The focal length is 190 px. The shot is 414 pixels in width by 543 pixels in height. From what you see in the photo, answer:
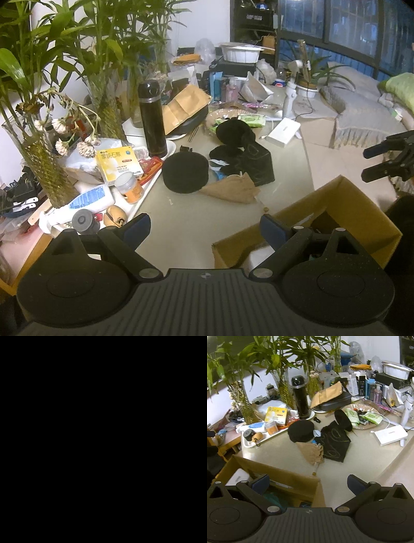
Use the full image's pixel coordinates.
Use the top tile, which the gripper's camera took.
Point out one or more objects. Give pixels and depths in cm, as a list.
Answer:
- black thermos (152, 119): 51.5 cm
- white flat box (283, 132): 66.5 cm
- yellow medicine box (119, 166): 47.0 cm
- tan cloth pouch (233, 190): 46.5 cm
- open cardboard box (344, 206): 27.8 cm

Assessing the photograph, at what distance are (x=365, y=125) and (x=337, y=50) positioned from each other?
1069 millimetres

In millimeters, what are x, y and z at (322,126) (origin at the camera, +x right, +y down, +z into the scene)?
(938, -366, 1295)

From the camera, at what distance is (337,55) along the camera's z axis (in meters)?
1.51

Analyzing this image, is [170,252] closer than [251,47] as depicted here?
Yes

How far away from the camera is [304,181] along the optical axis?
51.8 cm

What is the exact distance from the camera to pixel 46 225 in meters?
0.34

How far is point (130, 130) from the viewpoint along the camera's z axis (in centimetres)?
72.5

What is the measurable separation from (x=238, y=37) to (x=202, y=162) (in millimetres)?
1345

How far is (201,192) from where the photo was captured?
0.49 meters

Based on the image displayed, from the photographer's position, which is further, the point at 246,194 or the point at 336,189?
the point at 246,194

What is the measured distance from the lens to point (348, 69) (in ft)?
4.41

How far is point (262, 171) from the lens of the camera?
0.50 metres

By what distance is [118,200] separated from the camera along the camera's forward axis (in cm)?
45.7

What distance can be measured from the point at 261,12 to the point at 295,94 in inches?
37.41

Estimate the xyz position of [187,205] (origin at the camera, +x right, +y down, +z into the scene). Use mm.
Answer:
(-43, 81, 460)

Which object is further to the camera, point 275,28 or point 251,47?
point 275,28

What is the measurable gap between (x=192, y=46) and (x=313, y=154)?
1320 mm
